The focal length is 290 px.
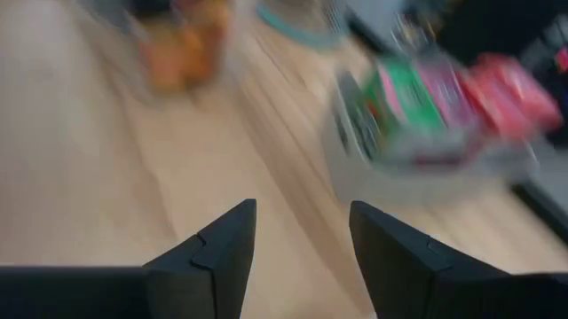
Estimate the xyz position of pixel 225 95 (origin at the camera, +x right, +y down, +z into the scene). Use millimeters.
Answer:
(-72, -84, 368)

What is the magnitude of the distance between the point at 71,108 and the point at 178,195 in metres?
0.162

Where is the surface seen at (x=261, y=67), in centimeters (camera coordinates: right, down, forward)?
(-2.9, -13.4, 41.1)

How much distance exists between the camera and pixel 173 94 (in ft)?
1.147

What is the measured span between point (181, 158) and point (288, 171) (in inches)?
4.59

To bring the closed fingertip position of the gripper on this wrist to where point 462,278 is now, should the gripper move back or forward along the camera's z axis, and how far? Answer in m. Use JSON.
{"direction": "back", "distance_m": 0.055}

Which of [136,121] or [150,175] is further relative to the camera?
[136,121]

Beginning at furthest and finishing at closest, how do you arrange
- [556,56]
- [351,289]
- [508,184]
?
[556,56] → [508,184] → [351,289]

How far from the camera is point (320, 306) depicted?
0.823 ft

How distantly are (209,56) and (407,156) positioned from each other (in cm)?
24.4

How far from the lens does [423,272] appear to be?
6.1cm

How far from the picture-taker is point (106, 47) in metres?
0.375

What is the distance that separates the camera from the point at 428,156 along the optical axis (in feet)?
0.813

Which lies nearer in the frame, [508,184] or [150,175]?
[150,175]

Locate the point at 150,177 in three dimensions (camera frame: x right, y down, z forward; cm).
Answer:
(-13.1, 1.7, 28.6)

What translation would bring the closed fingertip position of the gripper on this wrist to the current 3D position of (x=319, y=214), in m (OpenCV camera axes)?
(0.029, 0.038, 0.191)

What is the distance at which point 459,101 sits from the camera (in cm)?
25.0

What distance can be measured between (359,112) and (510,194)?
25.9cm

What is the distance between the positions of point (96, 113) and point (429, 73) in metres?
0.347

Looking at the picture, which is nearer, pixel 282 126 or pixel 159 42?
pixel 159 42

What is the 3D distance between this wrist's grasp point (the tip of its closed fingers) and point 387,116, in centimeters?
15.5

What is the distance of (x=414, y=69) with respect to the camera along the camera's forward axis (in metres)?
0.261

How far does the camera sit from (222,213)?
281 millimetres

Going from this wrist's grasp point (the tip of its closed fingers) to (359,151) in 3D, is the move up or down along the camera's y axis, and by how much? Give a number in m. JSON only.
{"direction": "up", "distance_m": 0.026}

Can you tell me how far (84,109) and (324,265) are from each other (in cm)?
30.5

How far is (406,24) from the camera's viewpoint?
7.393 ft

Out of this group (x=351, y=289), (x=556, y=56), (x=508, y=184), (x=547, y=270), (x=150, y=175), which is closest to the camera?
(x=351, y=289)
